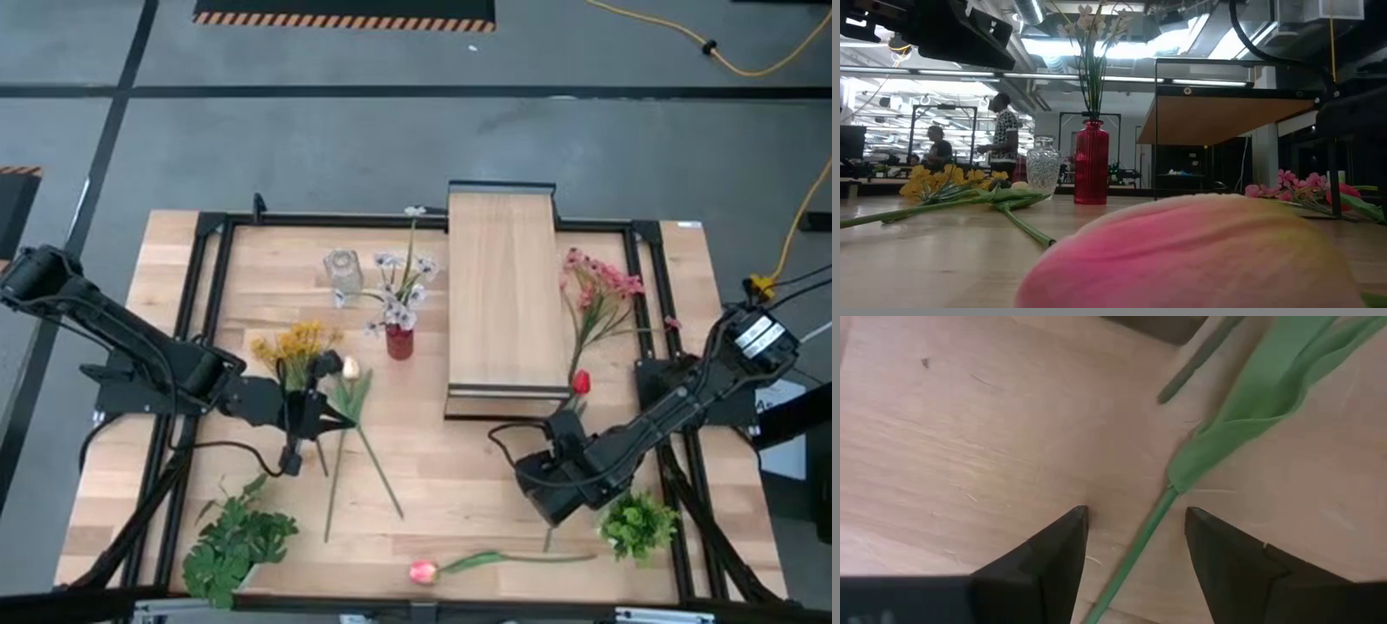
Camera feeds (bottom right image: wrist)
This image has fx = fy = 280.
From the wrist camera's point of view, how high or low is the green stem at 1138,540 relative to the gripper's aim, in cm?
down 0.9
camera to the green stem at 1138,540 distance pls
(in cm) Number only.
10.9
